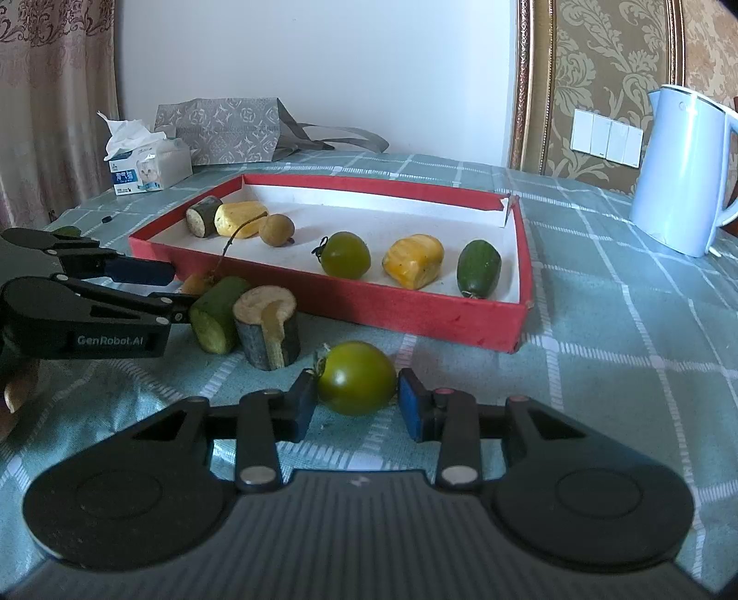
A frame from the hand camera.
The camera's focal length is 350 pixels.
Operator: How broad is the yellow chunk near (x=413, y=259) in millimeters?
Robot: approx. 39 millimetres
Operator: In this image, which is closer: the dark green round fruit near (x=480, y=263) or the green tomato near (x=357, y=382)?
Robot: the green tomato
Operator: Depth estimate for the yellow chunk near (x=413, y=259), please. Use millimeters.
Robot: approx. 236 millimetres
